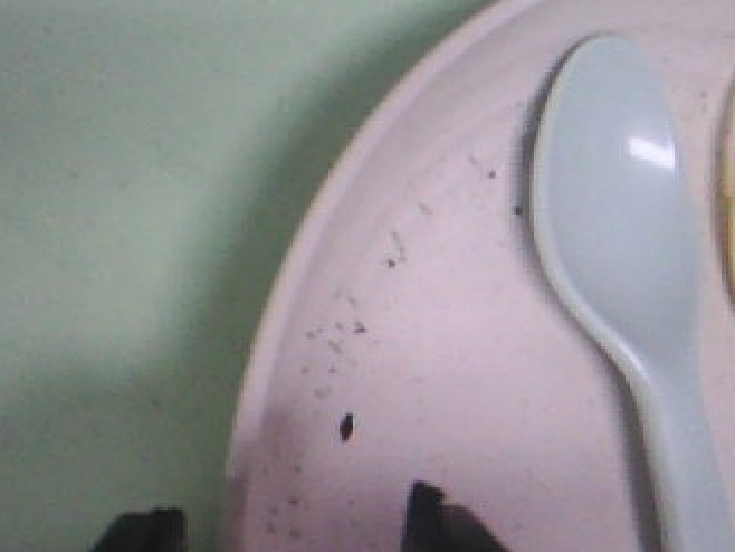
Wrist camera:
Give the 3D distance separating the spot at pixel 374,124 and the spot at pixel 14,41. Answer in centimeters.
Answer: ~5.3 cm
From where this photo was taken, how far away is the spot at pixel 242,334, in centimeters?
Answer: ~16.1 cm
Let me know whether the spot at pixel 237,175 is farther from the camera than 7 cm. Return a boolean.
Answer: True
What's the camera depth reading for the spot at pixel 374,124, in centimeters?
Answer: ~15.0 cm
